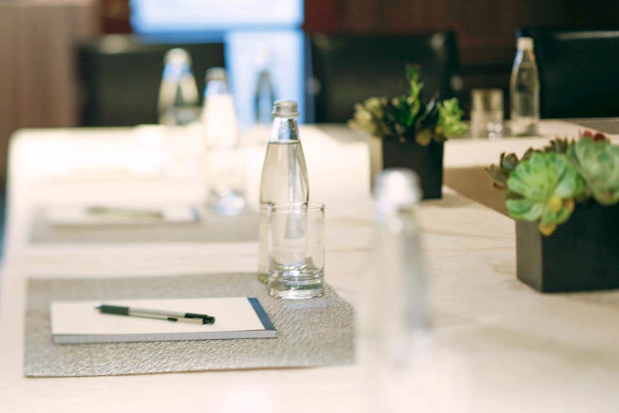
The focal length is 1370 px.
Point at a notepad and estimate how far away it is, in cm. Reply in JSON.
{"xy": [159, 330], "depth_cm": 156.4}
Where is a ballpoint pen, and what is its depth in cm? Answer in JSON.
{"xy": [156, 313], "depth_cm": 160.8}
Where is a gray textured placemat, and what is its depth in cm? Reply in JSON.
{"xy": [288, 317], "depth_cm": 160.0}
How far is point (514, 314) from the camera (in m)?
1.558
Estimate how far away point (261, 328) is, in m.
1.550
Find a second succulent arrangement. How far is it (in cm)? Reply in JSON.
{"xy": [410, 115], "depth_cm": 216.3}
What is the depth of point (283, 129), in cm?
182.7
